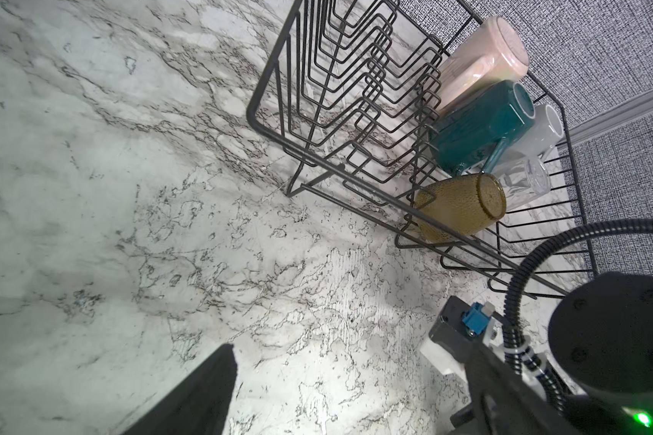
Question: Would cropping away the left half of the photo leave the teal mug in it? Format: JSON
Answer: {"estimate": "yes"}

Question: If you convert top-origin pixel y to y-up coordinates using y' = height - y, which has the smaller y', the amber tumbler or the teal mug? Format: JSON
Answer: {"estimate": "the amber tumbler"}

